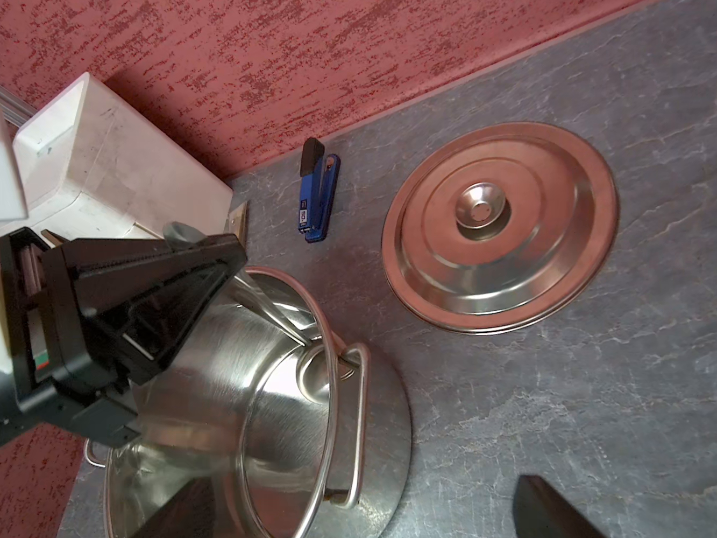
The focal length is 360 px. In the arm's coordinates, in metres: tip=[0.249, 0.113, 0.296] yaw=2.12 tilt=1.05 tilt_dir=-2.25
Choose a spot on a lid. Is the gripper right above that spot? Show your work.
Lid: pixel (499, 228)
Spot straight below the gripper: (526, 501)
Gap right in the picture ≈ 0.025 m, after correcting for the viewing angle (in raw pixels, the point is left of the landing spot)
Gap up in the picture ≈ 0.248 m
Picture right, in the arm's axes = (cos(yaw), sin(yaw)) = (cos(2.12), sin(2.12)) = (-0.522, 0.853)
Picture up, in the arm's axes = (-sin(yaw), cos(yaw)) = (-0.853, -0.522)
Move = gap right × picture right + gap up × picture up = 0.025 × (-0.522, 0.853) + 0.248 × (-0.853, -0.522) = (-0.225, -0.108) m
Goal = tip + move = (0.249, 0.113) + (-0.225, -0.108) = (0.024, 0.005) m
Length of the move = √((-0.225)² + (-0.108)²) = 0.250 m
Lined up (within 0.02 m)? 0.250 ≥ 0.02, so no
